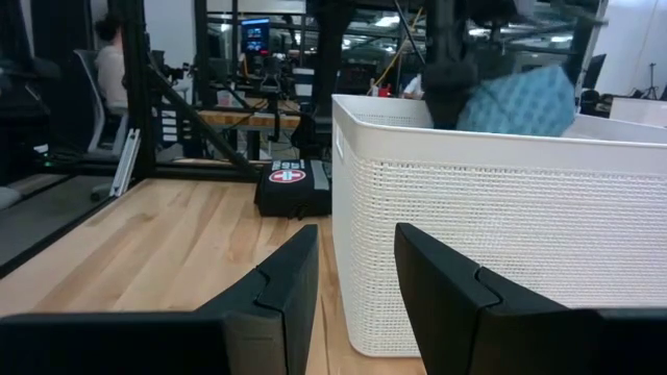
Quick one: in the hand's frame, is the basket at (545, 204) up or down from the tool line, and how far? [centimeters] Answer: down 4.3 cm
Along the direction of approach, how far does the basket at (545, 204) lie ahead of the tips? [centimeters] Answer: about 12.7 cm
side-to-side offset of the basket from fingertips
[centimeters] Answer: right 14.3 cm
